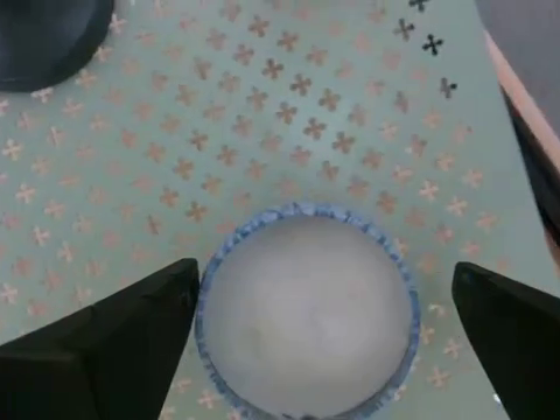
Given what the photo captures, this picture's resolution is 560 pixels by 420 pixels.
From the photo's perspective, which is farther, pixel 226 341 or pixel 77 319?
pixel 226 341

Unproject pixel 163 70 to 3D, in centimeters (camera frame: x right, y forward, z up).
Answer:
(-4.1, 13.5, 4.9)

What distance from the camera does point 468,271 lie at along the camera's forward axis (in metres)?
0.098

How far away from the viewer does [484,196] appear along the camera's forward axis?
0.427 feet

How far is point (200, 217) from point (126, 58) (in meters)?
0.062

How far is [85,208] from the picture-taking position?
0.135m

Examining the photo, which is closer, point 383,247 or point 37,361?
point 37,361

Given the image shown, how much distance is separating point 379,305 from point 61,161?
0.118m

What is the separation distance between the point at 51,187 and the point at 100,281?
0.038m

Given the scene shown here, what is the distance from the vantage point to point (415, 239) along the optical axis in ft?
0.428

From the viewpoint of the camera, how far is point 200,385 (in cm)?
13.5

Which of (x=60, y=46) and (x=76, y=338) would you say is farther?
(x=60, y=46)

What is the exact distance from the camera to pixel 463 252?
0.428 feet

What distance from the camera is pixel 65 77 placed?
0.134 meters

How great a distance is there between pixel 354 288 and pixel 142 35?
0.112m

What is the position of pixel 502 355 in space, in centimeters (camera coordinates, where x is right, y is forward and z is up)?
(5.1, 8.4, -3.3)

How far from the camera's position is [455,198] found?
0.130 m

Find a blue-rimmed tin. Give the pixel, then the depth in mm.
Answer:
[307, 309], 110 mm
